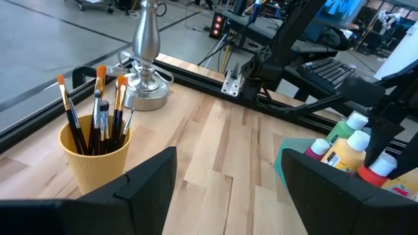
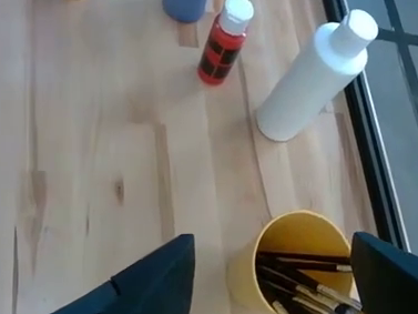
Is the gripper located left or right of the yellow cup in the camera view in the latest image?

left

